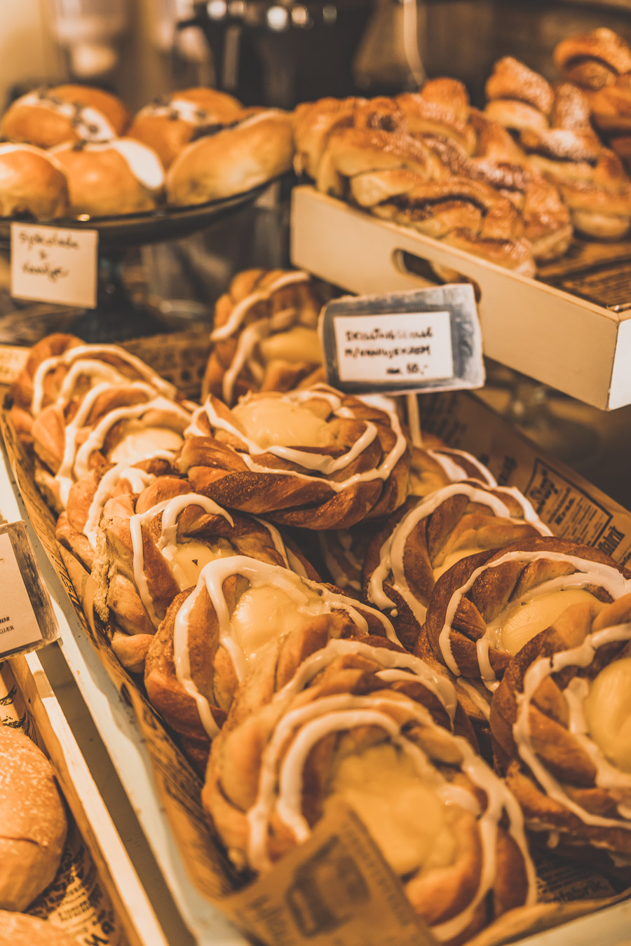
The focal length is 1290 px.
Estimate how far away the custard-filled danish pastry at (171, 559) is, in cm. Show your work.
Endpoints: (91, 567), (289, 567)
Physical size ≈ 9.4 cm
Size in the image = 289 - 91 = 198 px
Distance = focal length · physical size / size in the image = 1290 · 9.4 / 198 = 61.2 cm
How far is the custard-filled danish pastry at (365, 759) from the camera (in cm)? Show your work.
Endpoints: (302, 662), (459, 945)
Physical size ≈ 13.1 cm
Size in the image = √((459 - 302)² + (945 - 662)²) = 324 px
Distance = focal length · physical size / size in the image = 1290 · 13.1 / 324 = 52.2 cm
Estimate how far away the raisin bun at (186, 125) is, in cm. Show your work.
Endpoints: (128, 135), (246, 112)
Physical size ≈ 8.7 cm
Size in the image = √((246 - 128)² + (135 - 112)²) = 120 px
Distance = focal length · physical size / size in the image = 1290 · 8.7 / 120 = 93.5 cm
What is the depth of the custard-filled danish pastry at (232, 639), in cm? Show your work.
Endpoints: (179, 738), (378, 610)
Physical size ≈ 10.5 cm
Size in the image = √((378 - 179)² + (738 - 610)²) = 237 px
Distance = focal length · physical size / size in the image = 1290 · 10.5 / 237 = 57.2 cm
